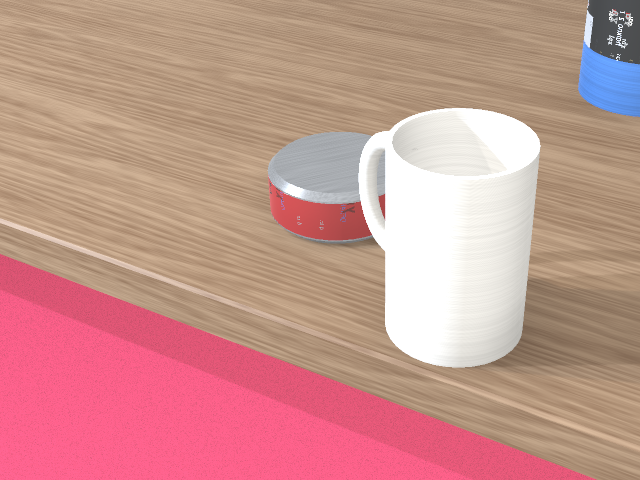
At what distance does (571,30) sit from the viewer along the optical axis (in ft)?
2.821

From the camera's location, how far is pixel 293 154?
2.019 ft

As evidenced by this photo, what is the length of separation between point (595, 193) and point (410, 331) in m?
0.201

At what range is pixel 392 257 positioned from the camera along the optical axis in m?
0.488

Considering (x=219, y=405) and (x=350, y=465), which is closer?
(x=350, y=465)

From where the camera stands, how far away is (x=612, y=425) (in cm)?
45.9

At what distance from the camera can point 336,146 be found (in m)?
0.622

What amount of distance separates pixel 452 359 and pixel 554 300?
0.081 m

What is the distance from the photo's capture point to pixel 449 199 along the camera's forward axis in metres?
0.445

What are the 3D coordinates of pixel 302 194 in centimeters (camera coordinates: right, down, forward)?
(-1.0, -2.6, 57.9)

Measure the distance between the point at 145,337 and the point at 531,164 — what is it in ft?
4.921

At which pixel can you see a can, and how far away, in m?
(322, 187), 0.580 m

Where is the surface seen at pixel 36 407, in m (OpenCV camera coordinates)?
(-0.488, 0.289, 1.721)

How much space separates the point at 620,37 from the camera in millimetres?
696

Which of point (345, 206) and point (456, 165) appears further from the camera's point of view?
point (345, 206)

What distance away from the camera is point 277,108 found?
0.751 meters

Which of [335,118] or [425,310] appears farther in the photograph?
[335,118]

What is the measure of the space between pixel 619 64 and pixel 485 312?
12.05 inches
